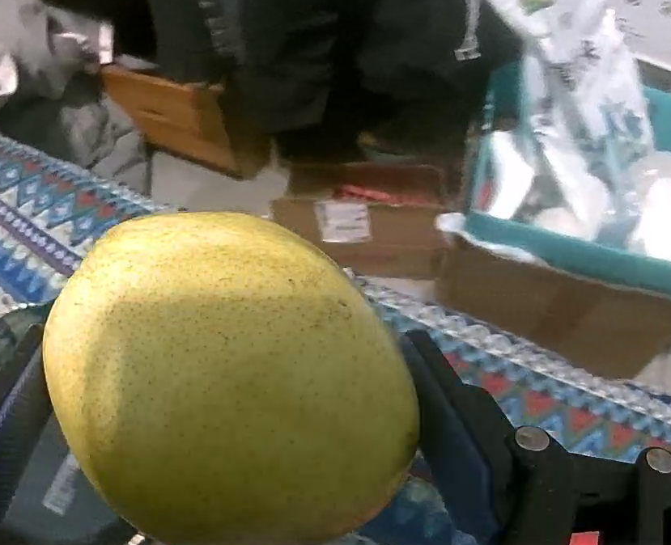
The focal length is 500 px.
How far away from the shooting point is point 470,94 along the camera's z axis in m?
0.56

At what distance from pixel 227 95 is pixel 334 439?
83.3 centimetres

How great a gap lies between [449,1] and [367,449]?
0.51 metres

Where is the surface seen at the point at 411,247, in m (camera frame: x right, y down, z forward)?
(0.115, -0.036, 0.748)

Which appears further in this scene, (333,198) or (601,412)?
(333,198)

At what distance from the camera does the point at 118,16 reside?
0.91 meters

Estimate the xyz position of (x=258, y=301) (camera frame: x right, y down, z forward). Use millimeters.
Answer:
(-13, 5, 82)

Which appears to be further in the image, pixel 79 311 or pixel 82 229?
pixel 82 229

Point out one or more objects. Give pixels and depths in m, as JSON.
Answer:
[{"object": "yellow-green apple", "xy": [228, 381], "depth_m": 0.076}, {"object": "plate", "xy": [42, 523], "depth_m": 0.295}]

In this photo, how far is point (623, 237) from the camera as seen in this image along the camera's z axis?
0.46 m

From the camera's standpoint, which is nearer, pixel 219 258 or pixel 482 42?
pixel 219 258

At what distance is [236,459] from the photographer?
76mm

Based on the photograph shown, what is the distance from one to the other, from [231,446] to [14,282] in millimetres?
471

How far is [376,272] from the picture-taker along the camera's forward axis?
0.81 meters

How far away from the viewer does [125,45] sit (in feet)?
3.04

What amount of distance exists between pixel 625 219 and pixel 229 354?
50.8 cm

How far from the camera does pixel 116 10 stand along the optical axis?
89.9 centimetres

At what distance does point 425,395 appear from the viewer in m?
0.10
